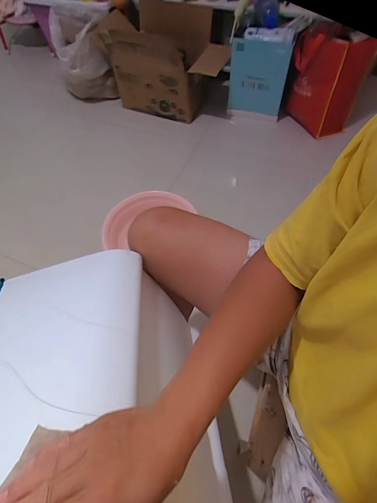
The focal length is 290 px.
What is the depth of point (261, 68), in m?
1.229
